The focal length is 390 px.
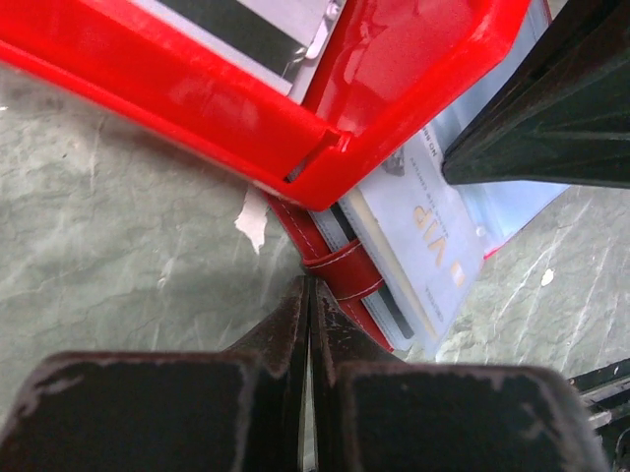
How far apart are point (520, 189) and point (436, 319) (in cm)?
7.9

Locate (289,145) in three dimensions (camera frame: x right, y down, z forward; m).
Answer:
(-0.006, -0.024, 0.099)

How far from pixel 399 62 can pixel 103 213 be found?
9.7 centimetres

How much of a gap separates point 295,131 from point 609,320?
0.27 m

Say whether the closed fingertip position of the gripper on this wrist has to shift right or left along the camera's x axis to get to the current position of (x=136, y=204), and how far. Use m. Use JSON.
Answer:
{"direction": "left", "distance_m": 0.058}

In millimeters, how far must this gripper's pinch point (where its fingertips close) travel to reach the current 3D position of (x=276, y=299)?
17

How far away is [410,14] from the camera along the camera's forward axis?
0.10 m

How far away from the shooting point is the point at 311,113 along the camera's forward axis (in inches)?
3.82

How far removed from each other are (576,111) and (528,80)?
1.8cm

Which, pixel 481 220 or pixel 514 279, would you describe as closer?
pixel 481 220

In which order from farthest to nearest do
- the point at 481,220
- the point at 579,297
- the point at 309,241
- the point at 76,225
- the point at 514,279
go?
1. the point at 579,297
2. the point at 514,279
3. the point at 481,220
4. the point at 309,241
5. the point at 76,225

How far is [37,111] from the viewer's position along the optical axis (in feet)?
0.36

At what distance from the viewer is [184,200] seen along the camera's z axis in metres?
0.13

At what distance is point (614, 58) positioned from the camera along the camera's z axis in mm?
98

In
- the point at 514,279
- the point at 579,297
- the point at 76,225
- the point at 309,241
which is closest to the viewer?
the point at 76,225

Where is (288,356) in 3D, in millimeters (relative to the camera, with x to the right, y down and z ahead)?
(-5, 23, 75)

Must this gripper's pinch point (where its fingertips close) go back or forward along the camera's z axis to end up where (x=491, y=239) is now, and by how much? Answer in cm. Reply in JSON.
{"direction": "forward", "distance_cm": 2.9}

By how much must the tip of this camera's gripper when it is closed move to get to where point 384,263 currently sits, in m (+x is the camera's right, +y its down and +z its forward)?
(0.024, -0.010, -0.010)

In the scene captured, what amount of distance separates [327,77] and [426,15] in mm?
42

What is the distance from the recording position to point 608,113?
0.12 m

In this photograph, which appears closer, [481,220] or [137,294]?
[137,294]

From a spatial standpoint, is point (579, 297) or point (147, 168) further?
point (579, 297)

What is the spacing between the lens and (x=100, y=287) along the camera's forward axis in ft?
0.40

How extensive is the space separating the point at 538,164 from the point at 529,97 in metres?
0.03

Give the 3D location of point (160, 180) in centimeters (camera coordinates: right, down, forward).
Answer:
(-5.0, -1.9, 12.5)

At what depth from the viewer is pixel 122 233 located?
123mm

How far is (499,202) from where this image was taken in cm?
17.8
